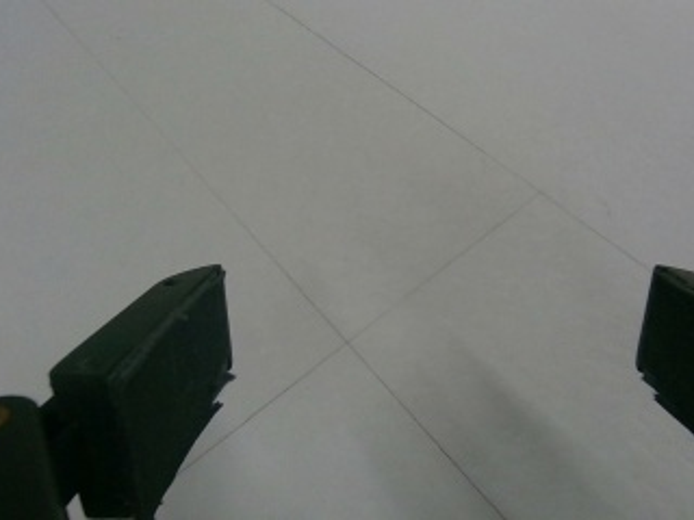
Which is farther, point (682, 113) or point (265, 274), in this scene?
point (682, 113)

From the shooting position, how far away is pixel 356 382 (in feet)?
0.464

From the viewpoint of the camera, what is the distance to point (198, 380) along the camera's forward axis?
82 millimetres

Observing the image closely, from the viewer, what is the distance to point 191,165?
19.6 cm

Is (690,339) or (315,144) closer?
(690,339)

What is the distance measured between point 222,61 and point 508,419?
0.666ft

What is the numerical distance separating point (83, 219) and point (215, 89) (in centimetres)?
8.2

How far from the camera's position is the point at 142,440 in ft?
0.217

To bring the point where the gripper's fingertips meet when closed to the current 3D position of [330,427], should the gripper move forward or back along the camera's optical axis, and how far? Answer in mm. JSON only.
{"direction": "forward", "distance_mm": 24}

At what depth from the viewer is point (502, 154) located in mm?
187

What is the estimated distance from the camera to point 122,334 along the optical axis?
71 mm

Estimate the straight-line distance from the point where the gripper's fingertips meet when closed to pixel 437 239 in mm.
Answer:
59

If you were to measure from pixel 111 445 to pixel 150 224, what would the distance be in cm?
13.0

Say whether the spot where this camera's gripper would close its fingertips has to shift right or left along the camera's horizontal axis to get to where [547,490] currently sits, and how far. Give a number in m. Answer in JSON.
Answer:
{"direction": "right", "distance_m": 0.034}

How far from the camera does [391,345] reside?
14.7cm

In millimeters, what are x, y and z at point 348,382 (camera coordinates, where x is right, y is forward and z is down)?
(1, 142, 37)

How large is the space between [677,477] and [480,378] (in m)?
0.057

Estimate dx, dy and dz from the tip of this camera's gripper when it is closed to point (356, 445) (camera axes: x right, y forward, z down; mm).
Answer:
(-16, 21, 45)

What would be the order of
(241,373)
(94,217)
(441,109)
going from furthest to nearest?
(441,109)
(94,217)
(241,373)

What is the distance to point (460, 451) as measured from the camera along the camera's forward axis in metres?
0.128

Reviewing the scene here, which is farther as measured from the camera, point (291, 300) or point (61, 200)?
point (61, 200)

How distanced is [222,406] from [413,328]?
6.1 cm

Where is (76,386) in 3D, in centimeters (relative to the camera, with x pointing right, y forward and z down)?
(-3.3, 6.2, 1.6)

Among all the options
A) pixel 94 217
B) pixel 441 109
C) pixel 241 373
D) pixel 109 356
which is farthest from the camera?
pixel 441 109

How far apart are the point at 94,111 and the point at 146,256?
0.288 feet

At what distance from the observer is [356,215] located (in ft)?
0.577

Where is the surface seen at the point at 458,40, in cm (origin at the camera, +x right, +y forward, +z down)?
(5.6, 23.2, -11.1)
